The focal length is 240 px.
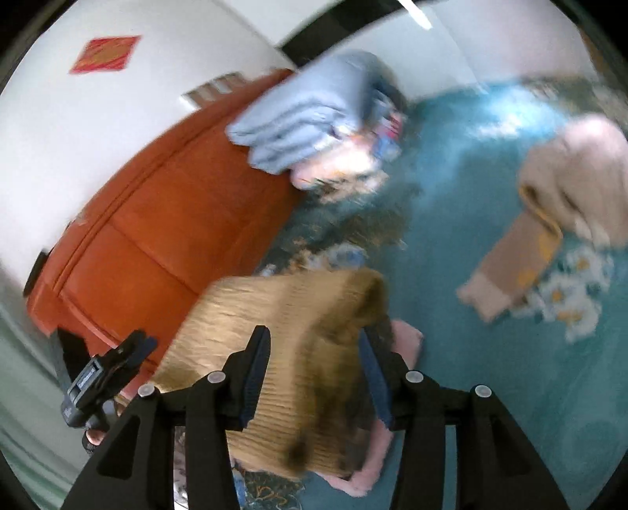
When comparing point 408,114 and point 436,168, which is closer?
point 436,168

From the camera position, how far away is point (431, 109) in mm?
839

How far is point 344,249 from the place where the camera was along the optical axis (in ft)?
1.95

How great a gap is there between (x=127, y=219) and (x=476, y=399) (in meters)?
0.80

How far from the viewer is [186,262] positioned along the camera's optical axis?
66.9 centimetres

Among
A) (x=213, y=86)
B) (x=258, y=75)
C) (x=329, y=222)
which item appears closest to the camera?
(x=329, y=222)

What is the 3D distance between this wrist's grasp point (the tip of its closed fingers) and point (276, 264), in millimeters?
641

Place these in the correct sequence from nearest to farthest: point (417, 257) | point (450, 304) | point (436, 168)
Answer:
point (450, 304) → point (417, 257) → point (436, 168)

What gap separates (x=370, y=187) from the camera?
716 mm

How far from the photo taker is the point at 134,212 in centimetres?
57.0

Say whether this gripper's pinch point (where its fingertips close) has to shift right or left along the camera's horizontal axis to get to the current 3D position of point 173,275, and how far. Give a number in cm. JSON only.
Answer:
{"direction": "left", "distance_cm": 41.5}

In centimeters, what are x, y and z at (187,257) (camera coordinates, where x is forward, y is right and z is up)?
(67.2, -38.3, 4.2)

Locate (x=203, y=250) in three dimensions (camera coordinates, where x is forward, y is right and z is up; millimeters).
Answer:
(712, -344, 63)

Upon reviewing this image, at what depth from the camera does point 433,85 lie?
1.02 metres

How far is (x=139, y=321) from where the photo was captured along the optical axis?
55.6 centimetres

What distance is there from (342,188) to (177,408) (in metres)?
0.84

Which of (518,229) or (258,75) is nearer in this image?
(518,229)

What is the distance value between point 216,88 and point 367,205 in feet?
3.34

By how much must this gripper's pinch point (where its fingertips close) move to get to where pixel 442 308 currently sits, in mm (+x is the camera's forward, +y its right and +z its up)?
(198, 195, -20)

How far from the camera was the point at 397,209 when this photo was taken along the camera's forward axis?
21.95 inches

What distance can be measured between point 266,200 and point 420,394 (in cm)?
90.5

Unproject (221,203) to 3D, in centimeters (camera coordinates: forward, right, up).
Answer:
(75.8, -30.8, 22.7)

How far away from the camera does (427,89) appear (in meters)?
1.06

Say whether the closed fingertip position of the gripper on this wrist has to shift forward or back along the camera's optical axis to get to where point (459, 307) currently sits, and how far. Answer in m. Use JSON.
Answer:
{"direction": "forward", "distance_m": 0.178}

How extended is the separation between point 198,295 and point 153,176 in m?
0.42

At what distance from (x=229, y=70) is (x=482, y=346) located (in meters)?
1.58

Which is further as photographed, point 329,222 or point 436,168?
point 329,222
